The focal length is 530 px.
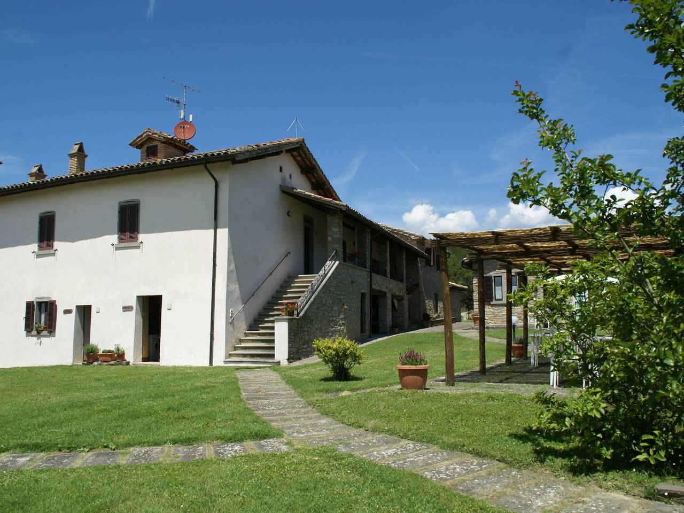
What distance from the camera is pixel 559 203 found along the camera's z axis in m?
4.90

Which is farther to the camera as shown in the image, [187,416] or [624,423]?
[187,416]

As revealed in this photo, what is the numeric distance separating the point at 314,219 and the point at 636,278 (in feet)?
57.3

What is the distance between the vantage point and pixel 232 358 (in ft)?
48.5

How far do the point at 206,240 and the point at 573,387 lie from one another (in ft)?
36.8

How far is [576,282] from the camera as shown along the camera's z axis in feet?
16.5

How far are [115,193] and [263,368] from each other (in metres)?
7.96

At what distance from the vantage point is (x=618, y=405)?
182 inches

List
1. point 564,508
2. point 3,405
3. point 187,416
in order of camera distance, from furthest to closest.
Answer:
point 3,405 > point 187,416 > point 564,508

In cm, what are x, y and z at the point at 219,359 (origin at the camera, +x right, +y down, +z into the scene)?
(-343, 288, 1482)

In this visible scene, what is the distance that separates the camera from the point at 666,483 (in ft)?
13.0

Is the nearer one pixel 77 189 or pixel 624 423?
pixel 624 423

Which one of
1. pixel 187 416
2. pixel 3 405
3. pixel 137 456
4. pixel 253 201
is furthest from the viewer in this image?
pixel 253 201

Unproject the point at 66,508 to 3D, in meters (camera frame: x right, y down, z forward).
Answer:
(-2.06, 1.88, 3.96)

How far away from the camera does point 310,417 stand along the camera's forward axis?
7.20 m

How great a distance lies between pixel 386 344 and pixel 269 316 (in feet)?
14.3

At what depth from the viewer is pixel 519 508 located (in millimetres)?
3805

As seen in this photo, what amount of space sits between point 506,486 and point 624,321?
165cm

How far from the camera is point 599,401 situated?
4359 millimetres

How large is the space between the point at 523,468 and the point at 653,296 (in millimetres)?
1851

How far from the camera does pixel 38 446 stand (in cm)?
592

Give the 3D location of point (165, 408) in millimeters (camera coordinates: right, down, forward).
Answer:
(-2554, 2199, 7668)

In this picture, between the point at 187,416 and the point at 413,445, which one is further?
the point at 187,416
